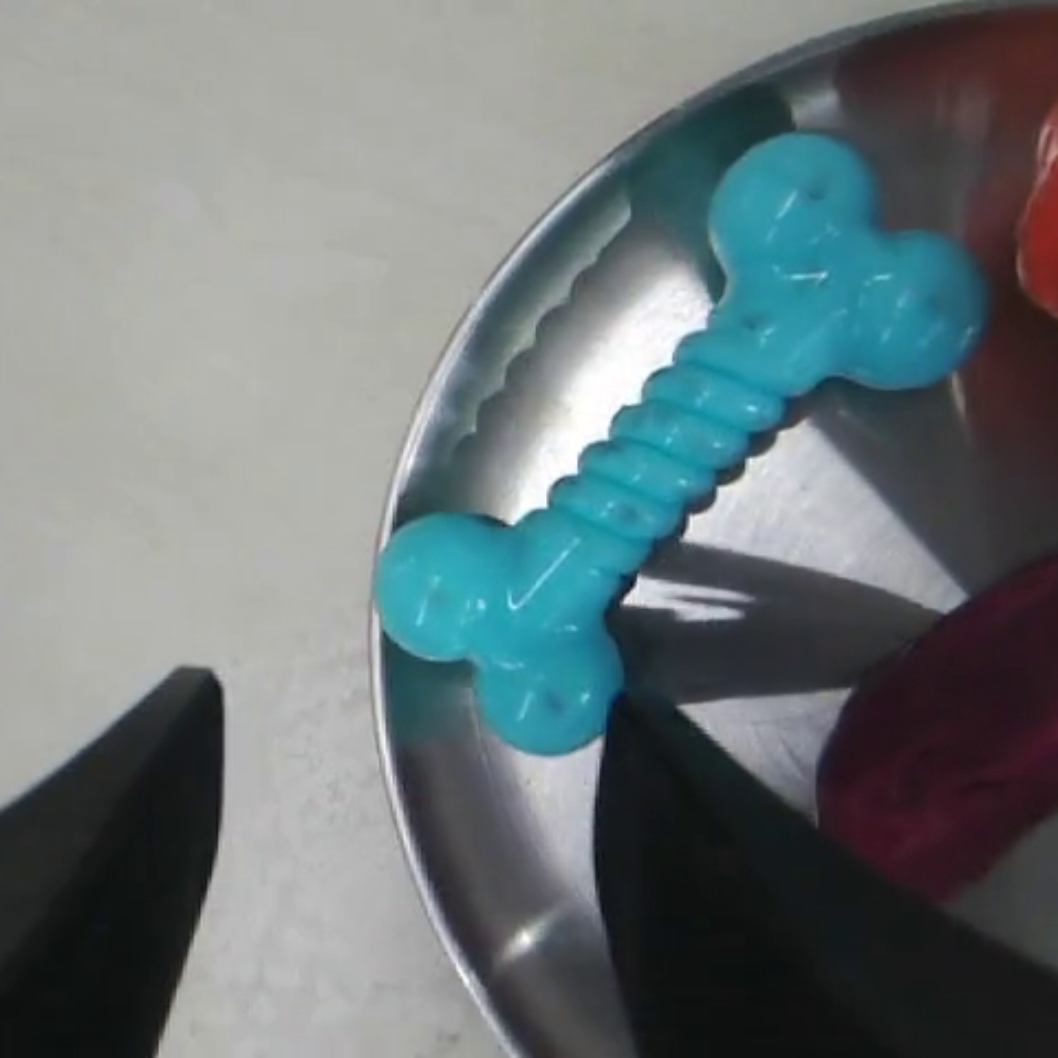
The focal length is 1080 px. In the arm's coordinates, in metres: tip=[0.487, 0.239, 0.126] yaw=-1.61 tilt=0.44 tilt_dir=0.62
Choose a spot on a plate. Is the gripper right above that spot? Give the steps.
Plate: at (521, 880)
Where the gripper would land: (526, 654)
Gap right in the picture ~ -0.003 m
Gap up in the picture ~ -0.053 m
Picture right, in the arm's axes = (cos(yaw), sin(yaw)) = (cos(-1.61), sin(-1.61)) = (-0.039, -0.999)
Picture up, in the arm's axes = (-sin(yaw), cos(yaw)) = (0.999, -0.039)
Move = gap right * picture right + gap up * picture up = -0.003 * (-0.039, -0.999) + (-0.053) * (0.999, -0.039) = (-0.053, 0.005) m
Target = tip + move = (0.487, 0.239) + (-0.053, 0.005) = (0.434, 0.244) m
Length of the move = sqrt((-0.053)**2 + 0.005**2) = 0.053 m
Lined up (within 0.02 m)? 0.053 >= 0.02, so no
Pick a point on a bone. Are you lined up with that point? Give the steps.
Bone: at (682, 444)
Where the gripper would land: (526, 654)
Gap right in the picture ~ 0.028 m
Gap up in the picture ~ 0.042 m
Picture right, in the arm's axes = (cos(yaw), sin(yaw)) = (cos(-1.61), sin(-1.61)) = (-0.039, -0.999)
Picture up, in the arm's axes = (-sin(yaw), cos(yaw)) = (0.999, -0.039)
Move = gap right * picture right + gap up * picture up = 0.028 * (-0.039, -0.999) + 0.042 * (0.999, -0.039) = (0.041, -0.030) m
Target = tip + move = (0.487, 0.239) + (0.041, -0.030) = (0.528, 0.209) m
Length of the move = sqrt(0.041**2 + (-0.030)**2) = 0.051 m
Lined up (within 0.02 m)? 0.051 >= 0.02, so no
